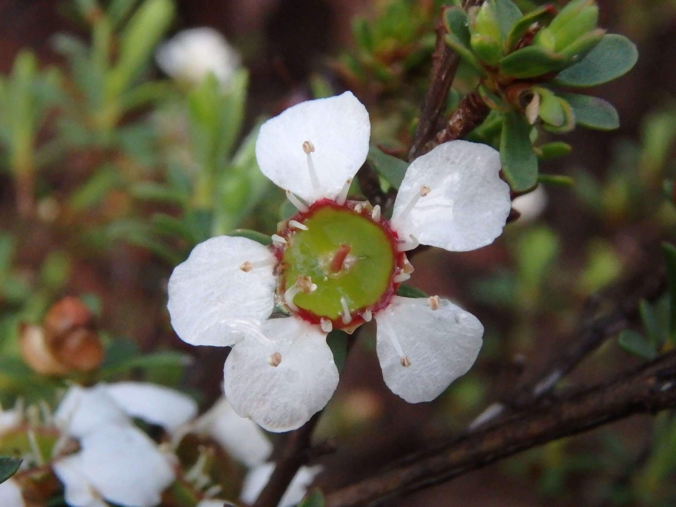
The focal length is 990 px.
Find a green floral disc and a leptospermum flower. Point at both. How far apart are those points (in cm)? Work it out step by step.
Green floral disc: pixel (351, 271), depth ≈ 4.3 cm
Leptospermum flower: pixel (338, 268), depth ≈ 4.2 cm
Offset in the image plane ≈ 0.1 cm
Depth offset = 4.3 - 4.2 = 0.1 cm
Total distance = √(offset in the image plane² + depth offset²) = √(0.1² + 0.1²) = 0.1 cm
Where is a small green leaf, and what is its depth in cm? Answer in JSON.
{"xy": [601, 63], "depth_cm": 3.9}
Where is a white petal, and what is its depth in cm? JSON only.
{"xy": [454, 197], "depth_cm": 3.9}
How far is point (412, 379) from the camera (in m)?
0.04
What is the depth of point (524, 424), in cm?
4.6
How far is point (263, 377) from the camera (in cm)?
3.9
